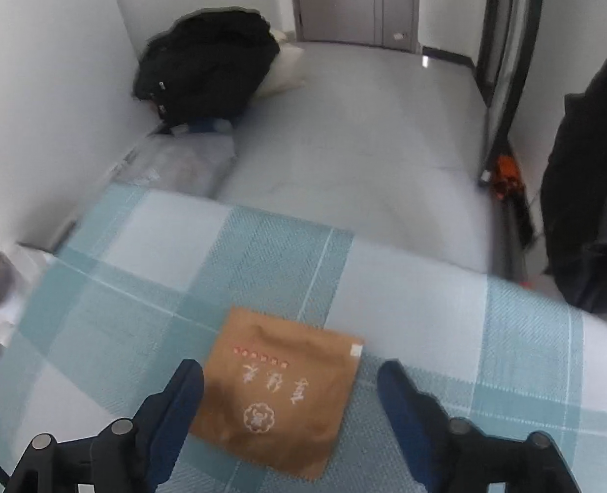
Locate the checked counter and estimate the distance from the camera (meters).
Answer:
[529,337], 0.112 meters

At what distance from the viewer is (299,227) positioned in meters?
0.16

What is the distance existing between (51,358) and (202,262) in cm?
11.0

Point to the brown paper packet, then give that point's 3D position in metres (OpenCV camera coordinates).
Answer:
(283, 391), at (-0.008, 0.056, 0.107)

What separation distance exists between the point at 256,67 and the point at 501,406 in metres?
0.97

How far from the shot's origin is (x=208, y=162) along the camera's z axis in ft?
2.56

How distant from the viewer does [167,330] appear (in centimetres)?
12.9

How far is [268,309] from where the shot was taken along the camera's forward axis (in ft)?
0.43

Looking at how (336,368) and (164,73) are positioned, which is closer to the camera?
(336,368)

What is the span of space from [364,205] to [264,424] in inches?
28.10

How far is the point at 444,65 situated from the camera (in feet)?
5.08

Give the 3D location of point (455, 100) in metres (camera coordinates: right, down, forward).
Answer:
(0.721, -0.717, 1.199)

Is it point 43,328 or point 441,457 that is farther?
point 43,328

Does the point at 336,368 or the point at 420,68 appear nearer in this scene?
the point at 336,368

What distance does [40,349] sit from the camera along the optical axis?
0.12 metres

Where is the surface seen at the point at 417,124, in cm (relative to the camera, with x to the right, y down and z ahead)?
(42.9, -47.2, 103.3)

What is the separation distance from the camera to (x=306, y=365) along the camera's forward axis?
4.44 inches

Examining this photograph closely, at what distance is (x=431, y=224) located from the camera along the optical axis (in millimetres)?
722

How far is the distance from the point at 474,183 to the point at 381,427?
3.008ft
